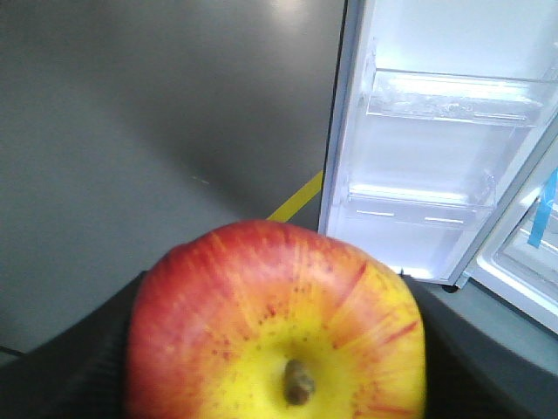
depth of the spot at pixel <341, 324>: 9.1 centimetres
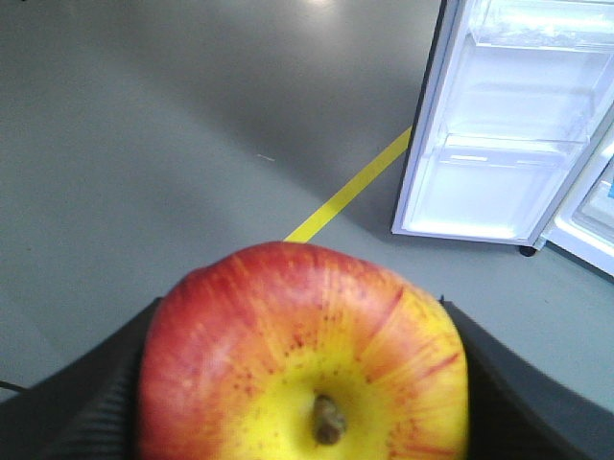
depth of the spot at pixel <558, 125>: 99.7 centimetres
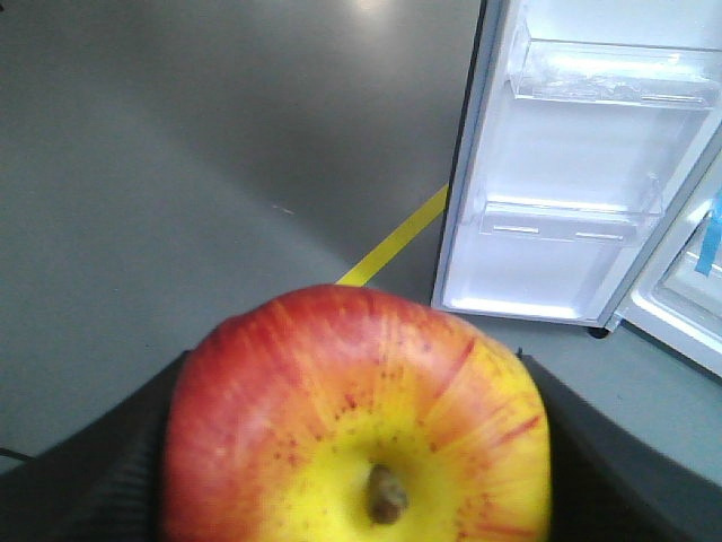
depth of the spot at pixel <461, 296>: 120.2 centimetres
